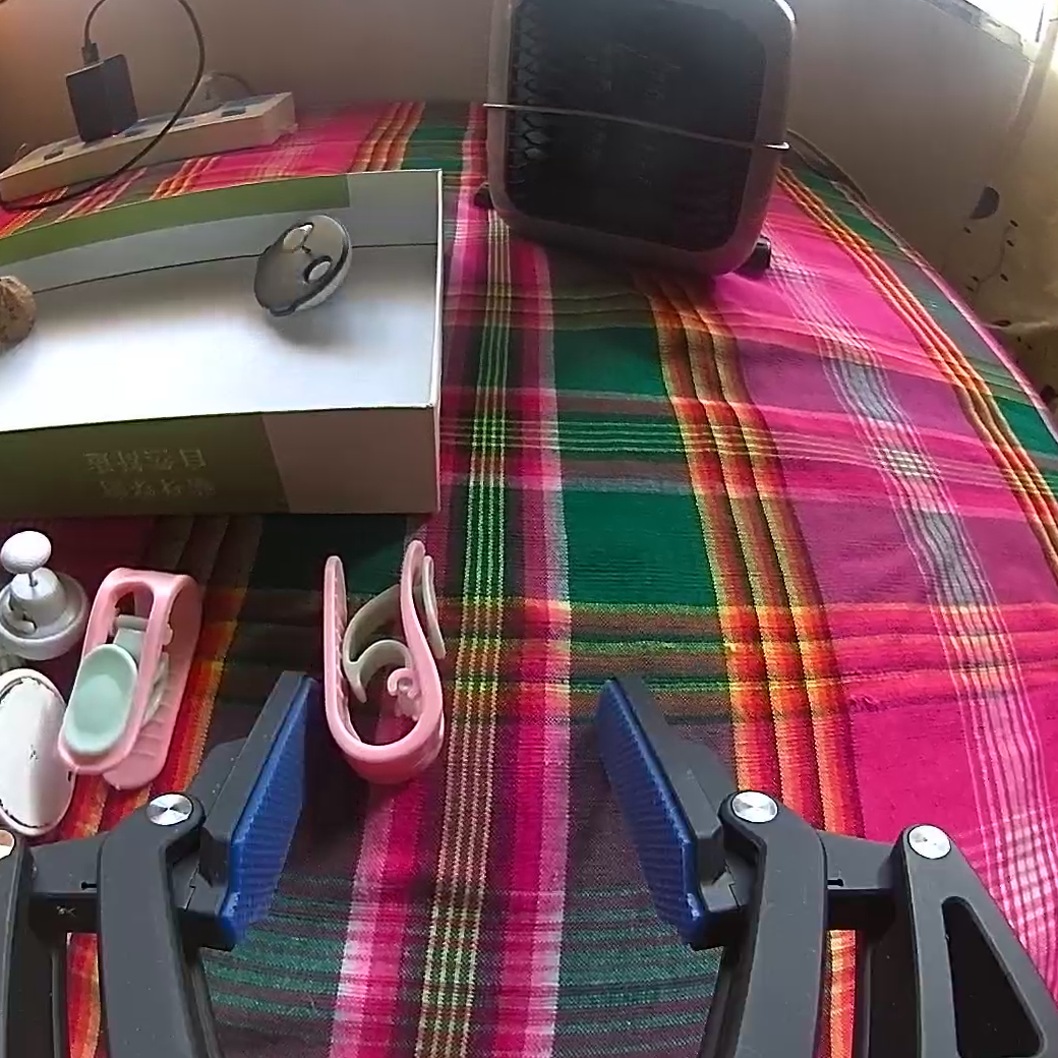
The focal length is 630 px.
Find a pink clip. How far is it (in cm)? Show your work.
Location: (354, 661)
Edges: (325, 661), (436, 661)
Apparent size = 436 - 325 = 111 px
True size: about 2.2 cm
Distance = focal length * true size / apparent size = 630 * 2.2 / 111 = 12.5 cm
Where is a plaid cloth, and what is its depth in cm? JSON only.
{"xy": [795, 495], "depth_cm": 16.1}
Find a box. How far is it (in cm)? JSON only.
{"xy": [156, 390], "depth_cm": 19.0}
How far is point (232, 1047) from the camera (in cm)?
8.0
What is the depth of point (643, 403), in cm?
18.4
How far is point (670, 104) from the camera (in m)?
0.18
